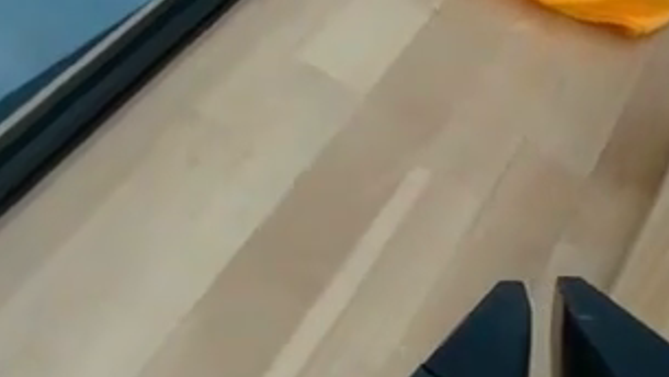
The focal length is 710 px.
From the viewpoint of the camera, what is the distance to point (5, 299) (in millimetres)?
365

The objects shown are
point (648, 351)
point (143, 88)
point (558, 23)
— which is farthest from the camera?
point (558, 23)

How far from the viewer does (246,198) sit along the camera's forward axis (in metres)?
0.404

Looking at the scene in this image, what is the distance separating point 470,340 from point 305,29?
41.2 cm

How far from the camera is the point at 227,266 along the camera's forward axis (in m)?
0.383

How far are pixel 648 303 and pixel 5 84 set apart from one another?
1.400m

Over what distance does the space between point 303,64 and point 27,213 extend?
0.174 metres

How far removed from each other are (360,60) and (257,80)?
0.067 metres

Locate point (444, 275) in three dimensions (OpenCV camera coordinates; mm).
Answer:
(61, 48, 390)

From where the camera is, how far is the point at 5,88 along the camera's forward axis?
4.853ft

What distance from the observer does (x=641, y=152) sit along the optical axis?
1.468ft

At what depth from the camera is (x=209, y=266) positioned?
0.382 metres

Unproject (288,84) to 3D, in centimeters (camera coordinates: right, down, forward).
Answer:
(-2.6, -6.4, 44.8)

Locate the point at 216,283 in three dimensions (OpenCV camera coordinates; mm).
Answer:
(-57, 48, 378)

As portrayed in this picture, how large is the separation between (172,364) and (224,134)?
0.439 ft

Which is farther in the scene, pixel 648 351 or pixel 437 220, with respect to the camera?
pixel 437 220

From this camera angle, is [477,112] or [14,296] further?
[477,112]

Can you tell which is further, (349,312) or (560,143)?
(560,143)

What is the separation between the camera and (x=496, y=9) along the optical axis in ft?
1.646

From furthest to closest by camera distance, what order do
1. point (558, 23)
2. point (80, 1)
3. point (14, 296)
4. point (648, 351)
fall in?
1. point (80, 1)
2. point (558, 23)
3. point (14, 296)
4. point (648, 351)

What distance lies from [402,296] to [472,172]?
9.5 cm

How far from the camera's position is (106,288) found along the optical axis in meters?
0.372

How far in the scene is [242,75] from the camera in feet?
1.469
